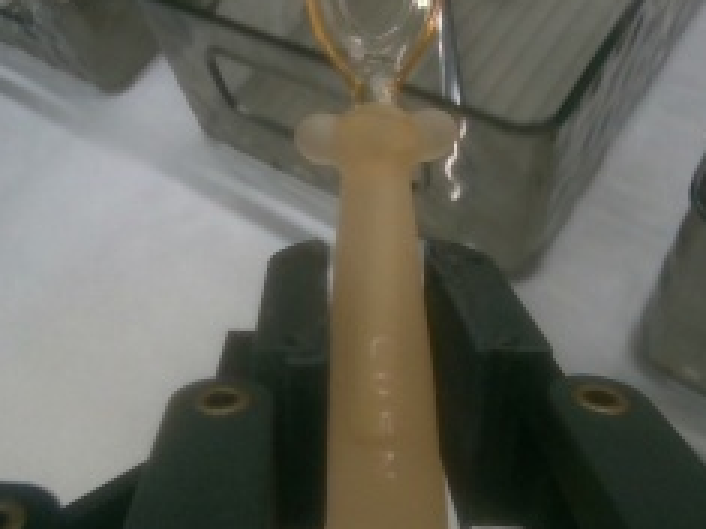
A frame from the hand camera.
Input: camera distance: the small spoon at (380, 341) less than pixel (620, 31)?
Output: yes
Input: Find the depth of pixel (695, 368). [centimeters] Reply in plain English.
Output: Along the camera's viewing axis, pixel (695, 368) is 18.3 centimeters out.
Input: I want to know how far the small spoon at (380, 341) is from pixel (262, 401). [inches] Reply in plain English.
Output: distance from the small spoon at (380, 341) to pixel (262, 401) is roughly 0.7 inches
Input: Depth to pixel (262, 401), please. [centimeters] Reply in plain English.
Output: The distance between the lens and pixel (262, 401) is 6.8 centimeters.
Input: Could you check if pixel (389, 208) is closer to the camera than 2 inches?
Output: no
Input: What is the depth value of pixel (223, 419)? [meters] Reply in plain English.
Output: From where the picture was taken, pixel (223, 419) is about 0.065 meters away.
